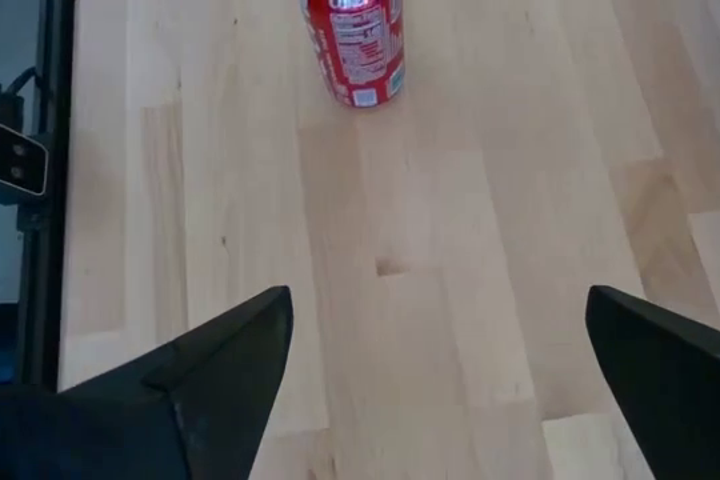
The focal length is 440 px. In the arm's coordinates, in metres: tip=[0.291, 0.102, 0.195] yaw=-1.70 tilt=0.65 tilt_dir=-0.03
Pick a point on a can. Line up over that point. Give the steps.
Can: pixel (358, 50)
Spot straight below the gripper: (438, 351)
Gap right in the picture ≈ -0.048 m
Gap up in the picture ≈ 0.186 m
Picture right, in the arm's axes = (cos(yaw), sin(yaw)) = (cos(-1.70), sin(-1.70)) = (-0.129, -0.992)
Picture up, in the arm's axes = (-sin(yaw), cos(yaw)) = (0.992, -0.129)
Move = gap right × picture right + gap up × picture up = -0.048 × (-0.129, -0.992) + 0.186 × (0.992, -0.129) = (0.191, 0.024) m
Goal = tip + move = (0.291, 0.102) + (0.191, 0.024) = (0.482, 0.126) m
Distance to move = √(0.191² + 0.024²) = 0.193 m
Lined up before the move (within 0.02 m)? 0.193 ≥ 0.02, so no
